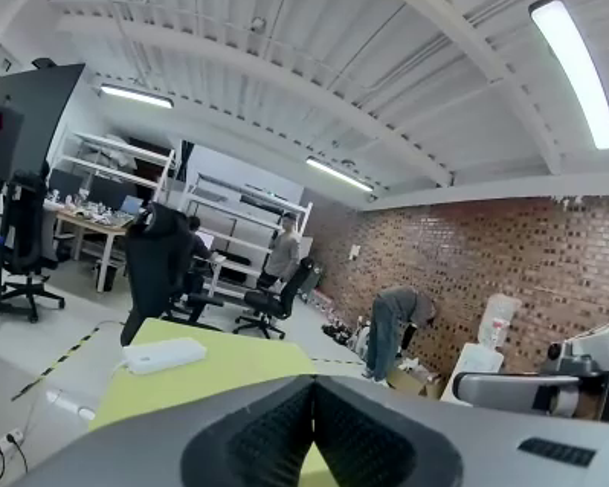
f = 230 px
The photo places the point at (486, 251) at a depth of 7.0 ft.
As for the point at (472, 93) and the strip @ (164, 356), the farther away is the point at (472, 93).
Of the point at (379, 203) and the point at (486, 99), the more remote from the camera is the point at (379, 203).
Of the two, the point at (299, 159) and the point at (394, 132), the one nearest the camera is the point at (394, 132).
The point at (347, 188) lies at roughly 15.1 ft from the camera.
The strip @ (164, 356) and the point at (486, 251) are 9.5 ft apart.
